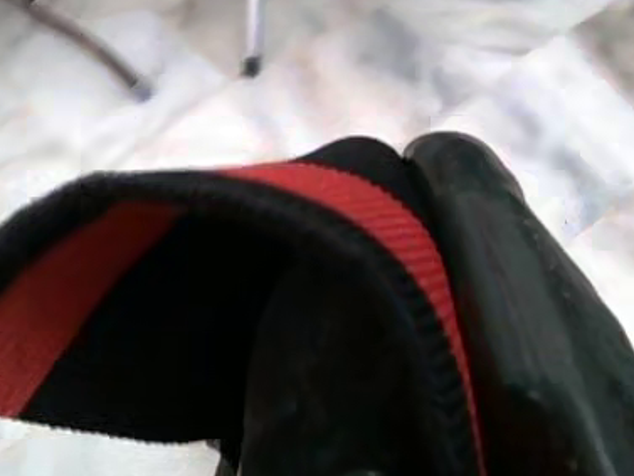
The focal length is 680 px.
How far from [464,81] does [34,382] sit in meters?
1.13

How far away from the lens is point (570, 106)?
43.91 inches

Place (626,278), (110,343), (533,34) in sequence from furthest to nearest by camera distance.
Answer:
(533,34) > (626,278) > (110,343)

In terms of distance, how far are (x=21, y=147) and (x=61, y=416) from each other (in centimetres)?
103.0

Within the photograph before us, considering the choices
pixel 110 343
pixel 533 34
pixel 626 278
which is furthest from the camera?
pixel 533 34

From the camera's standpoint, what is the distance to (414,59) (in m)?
1.16

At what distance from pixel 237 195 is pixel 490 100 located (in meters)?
1.11

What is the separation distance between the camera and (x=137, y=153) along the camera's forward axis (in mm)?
1010

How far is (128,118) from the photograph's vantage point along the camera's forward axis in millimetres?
1046

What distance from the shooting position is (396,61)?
3.776 feet

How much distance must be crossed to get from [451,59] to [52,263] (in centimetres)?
117.0

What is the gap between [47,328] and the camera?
68mm

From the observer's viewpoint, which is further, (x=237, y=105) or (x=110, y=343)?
(x=237, y=105)

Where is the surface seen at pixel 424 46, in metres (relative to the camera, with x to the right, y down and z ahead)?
(0.188, -0.336, 1.177)

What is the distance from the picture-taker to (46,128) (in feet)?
3.37

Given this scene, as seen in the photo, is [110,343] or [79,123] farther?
[79,123]

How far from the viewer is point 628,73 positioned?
1.17 m

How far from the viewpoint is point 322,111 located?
1.08m

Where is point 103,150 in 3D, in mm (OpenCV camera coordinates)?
(-321, -132, 1011)

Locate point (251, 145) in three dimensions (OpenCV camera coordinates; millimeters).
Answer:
(-100, -142, 1030)

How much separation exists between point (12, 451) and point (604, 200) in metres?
0.86

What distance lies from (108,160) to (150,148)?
64mm

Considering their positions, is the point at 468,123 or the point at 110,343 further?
the point at 468,123
